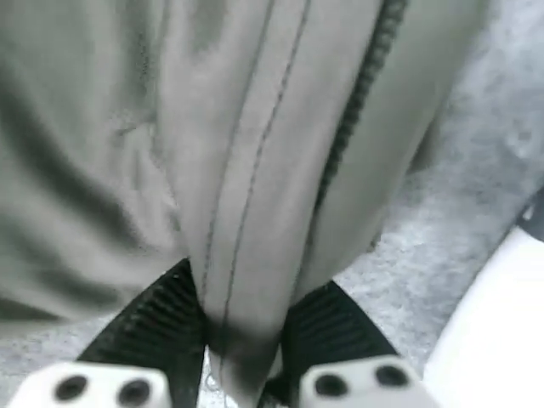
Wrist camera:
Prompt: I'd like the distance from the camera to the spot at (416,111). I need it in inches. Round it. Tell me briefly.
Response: The spot at (416,111) sits 4 inches from the camera.

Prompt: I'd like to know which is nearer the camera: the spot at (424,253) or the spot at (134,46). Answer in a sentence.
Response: Of the spot at (424,253) and the spot at (134,46), the one in front from the camera's view is the spot at (134,46).

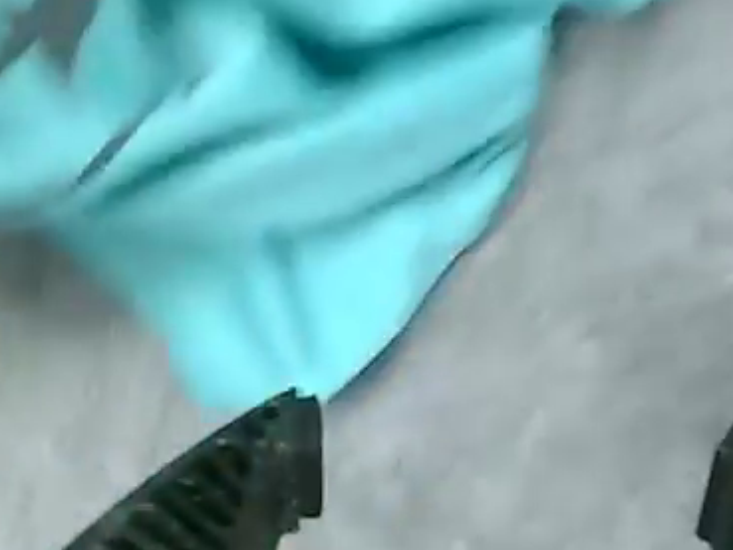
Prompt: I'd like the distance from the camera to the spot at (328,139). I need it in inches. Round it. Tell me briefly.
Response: The spot at (328,139) sits 10 inches from the camera.

